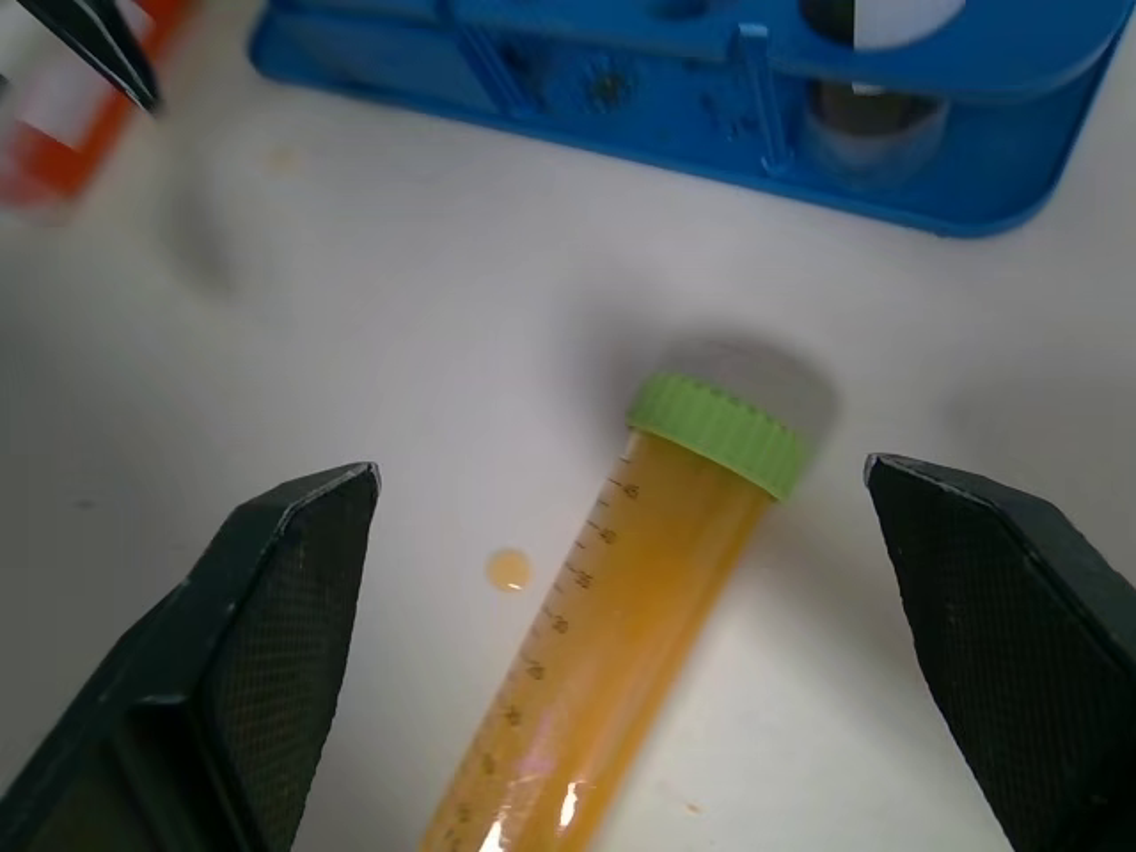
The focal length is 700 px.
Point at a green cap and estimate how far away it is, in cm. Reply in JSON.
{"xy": [719, 432], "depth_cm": 13.1}
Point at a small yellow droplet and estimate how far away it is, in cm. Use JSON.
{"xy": [508, 568], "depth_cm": 17.2}
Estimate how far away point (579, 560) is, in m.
0.146
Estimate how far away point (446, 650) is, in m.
0.172
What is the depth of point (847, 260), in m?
0.158
